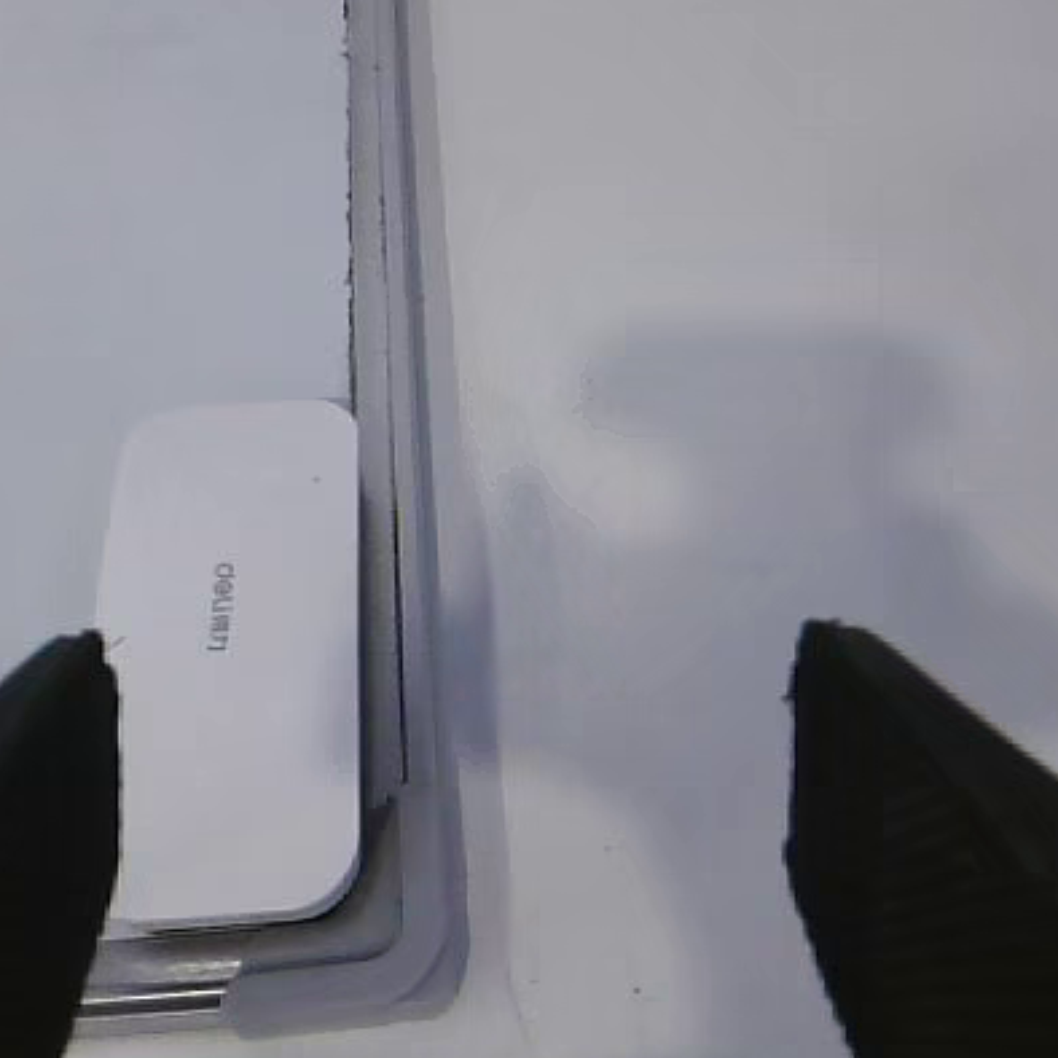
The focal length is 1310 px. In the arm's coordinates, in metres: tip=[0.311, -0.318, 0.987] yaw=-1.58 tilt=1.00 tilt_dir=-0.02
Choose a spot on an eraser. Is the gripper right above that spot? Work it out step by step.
Eraser: at (234, 651)
Going straight down, the gripper lands at: (418, 1051)
Gap right in the picture ≈ -0.042 m
Gap up in the picture ≈ 0.078 m
Picture right, in the arm's axes = (cos(yaw), sin(yaw)) = (cos(-1.58), sin(-1.58)) = (-0.009, -1.000)
Picture up, in the arm's axes = (-sin(yaw), cos(yaw)) = (1.000, -0.009)
Move = gap right · picture right + gap up · picture up = -0.042 · (-0.009, -1.000) + 0.078 · (1.000, -0.009) = (0.078, 0.041) m
Goal = tip + move = (0.311, -0.318) + (0.078, 0.041) = (0.389, -0.277) m
Distance to move = √(0.078² + 0.041²) = 0.088 m
Lined up (within 0.02 m)? 0.088 ≥ 0.02, so no
